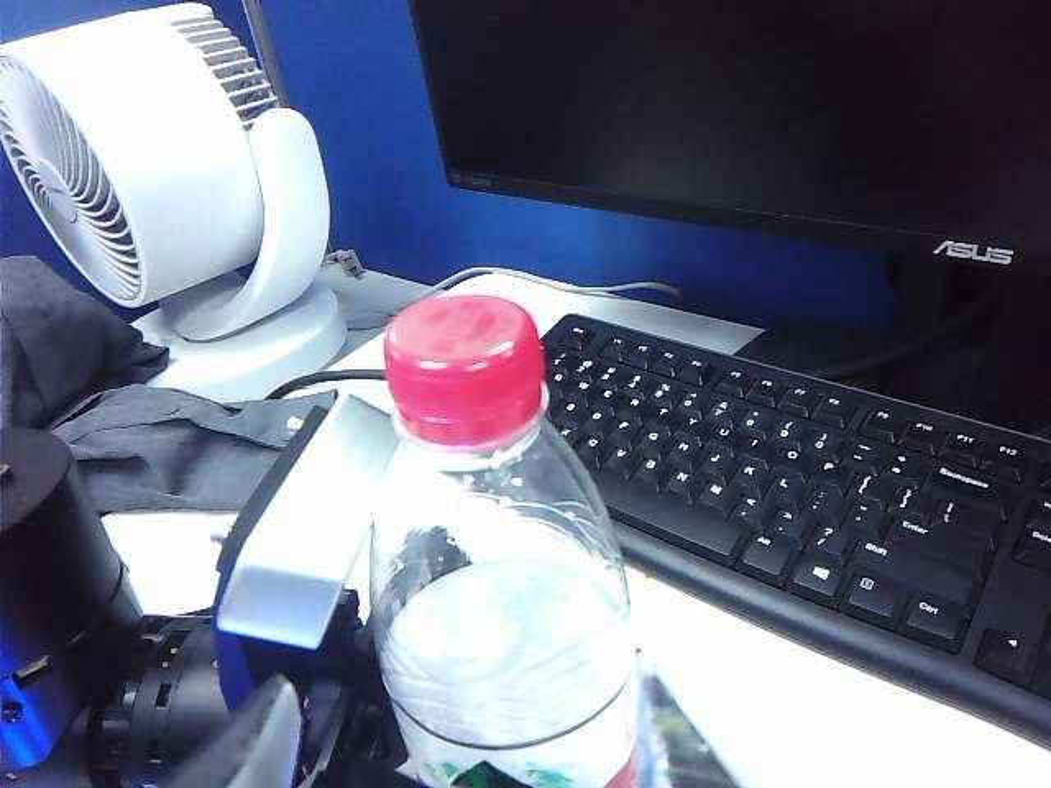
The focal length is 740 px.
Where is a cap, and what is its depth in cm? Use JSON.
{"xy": [463, 365], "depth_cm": 15.5}
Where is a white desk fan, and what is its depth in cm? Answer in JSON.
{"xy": [148, 181], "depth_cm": 48.0}
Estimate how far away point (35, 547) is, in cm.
18.6
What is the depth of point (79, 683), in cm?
20.5
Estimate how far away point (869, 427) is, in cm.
39.0
